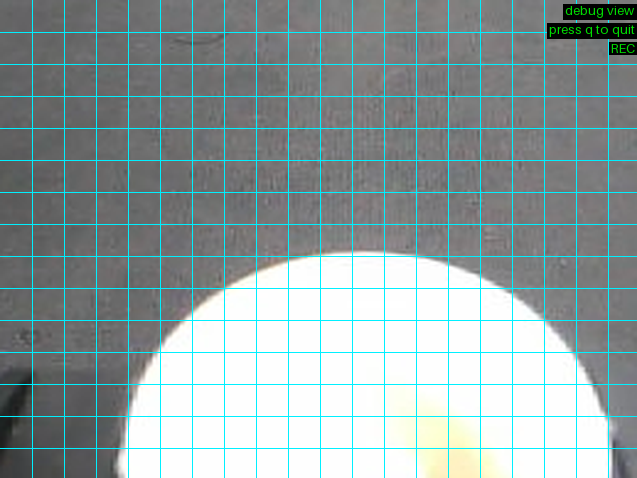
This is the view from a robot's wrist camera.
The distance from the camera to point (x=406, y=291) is 11.0cm.
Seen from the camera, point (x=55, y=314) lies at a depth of 53.0cm.
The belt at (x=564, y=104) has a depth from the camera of 65.3cm.
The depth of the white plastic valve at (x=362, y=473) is 10.9cm.
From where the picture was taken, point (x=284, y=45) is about 69.9cm away.
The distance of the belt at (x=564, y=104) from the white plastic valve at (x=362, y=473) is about 56.7cm.
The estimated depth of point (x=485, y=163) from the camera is 61.1cm.
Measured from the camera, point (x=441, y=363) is 10.8cm away.
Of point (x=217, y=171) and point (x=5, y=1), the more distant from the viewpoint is point (x=5, y=1).
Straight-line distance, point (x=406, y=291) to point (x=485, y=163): 50.9cm.
